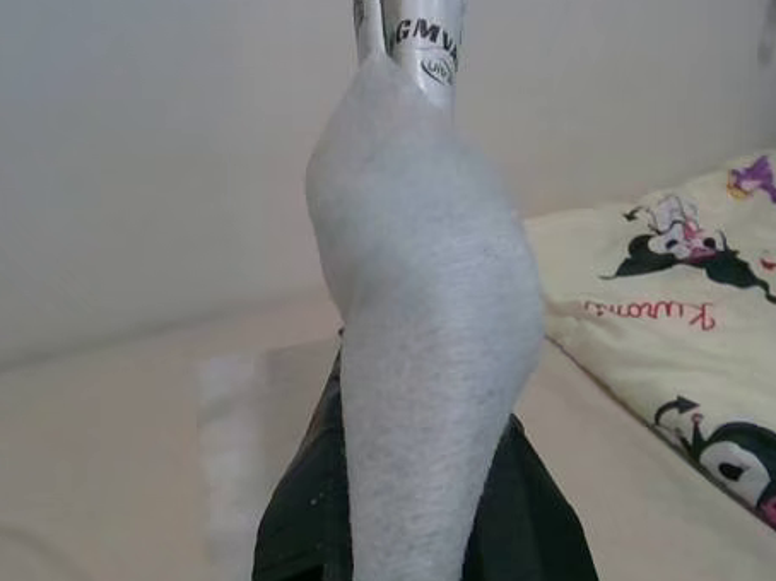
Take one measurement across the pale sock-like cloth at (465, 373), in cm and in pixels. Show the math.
Real size ~ 1.9 cm
Edges: (342, 386), (534, 366)
Size in pixels = sqrt((534 - 342)**2 + (386 - 366)**2) = 193 px
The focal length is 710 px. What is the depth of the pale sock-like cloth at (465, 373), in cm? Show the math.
Distance from the camera = focal length * real size / size in pixels = 710 * 1.9 / 193 = 7.0 cm
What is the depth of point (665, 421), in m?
0.702
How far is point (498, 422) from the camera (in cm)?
6.5
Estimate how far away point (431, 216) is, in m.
0.075
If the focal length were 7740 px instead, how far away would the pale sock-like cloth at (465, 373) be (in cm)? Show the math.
Distance from the camera = focal length * real size / size in pixels = 7740 * 1.9 / 193 = 76.2 cm
